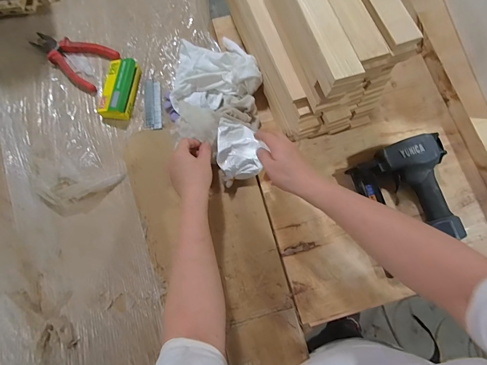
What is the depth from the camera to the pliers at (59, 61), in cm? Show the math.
Edge pixels: (29, 41), (96, 88)
Actual size across the line of sight ≈ 18.1 cm
Apparent size = sqrt((96 - 29)^2 + (88 - 41)^2) = 82 px
Focal length ≈ 290 px
Distance = focal length * actual size / apparent size = 290 * 18.1 / 82 = 64.0 cm
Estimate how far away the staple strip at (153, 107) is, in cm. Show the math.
Edge pixels: (152, 79), (154, 129)
Actual size across the line of sight ≈ 10.6 cm
Apparent size = sqrt((154 - 152)^2 + (129 - 79)^2) = 50 px
Distance = focal length * actual size / apparent size = 290 * 10.6 / 50 = 61.5 cm
